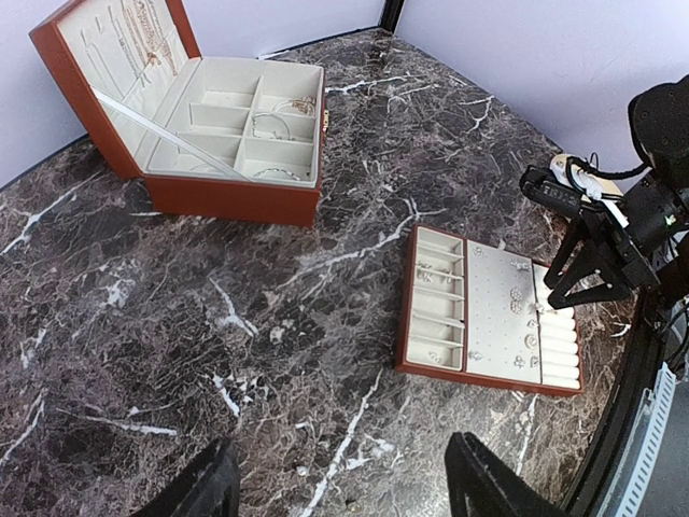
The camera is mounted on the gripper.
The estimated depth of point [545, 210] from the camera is 18.8 inches.
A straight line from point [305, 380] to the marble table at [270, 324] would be 2.3 inches long.
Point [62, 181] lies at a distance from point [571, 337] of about 24.4 inches.
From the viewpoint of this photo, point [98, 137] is 10.4 inches away.
